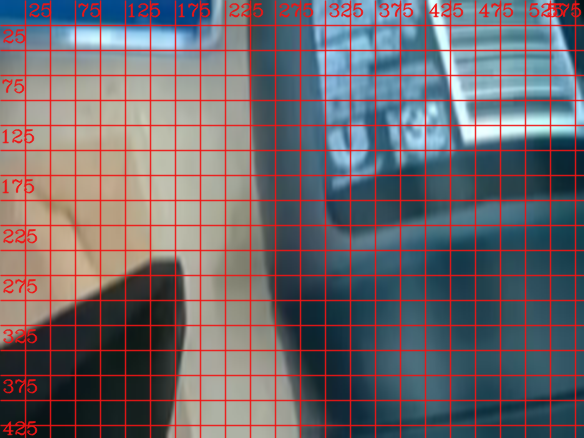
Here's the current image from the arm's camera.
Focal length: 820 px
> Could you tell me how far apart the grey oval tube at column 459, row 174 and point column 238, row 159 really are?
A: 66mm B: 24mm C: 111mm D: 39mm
D
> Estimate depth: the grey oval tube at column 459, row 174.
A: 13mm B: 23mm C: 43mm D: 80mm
D
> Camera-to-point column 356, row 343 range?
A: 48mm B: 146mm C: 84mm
C
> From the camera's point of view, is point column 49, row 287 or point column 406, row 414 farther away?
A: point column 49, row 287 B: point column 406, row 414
A
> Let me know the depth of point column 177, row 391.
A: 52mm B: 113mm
B
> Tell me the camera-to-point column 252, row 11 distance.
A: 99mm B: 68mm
A
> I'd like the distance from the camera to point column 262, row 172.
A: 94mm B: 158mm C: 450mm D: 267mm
A
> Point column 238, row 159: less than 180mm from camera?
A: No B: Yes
B
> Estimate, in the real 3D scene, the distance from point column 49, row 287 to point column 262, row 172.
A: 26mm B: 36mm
B
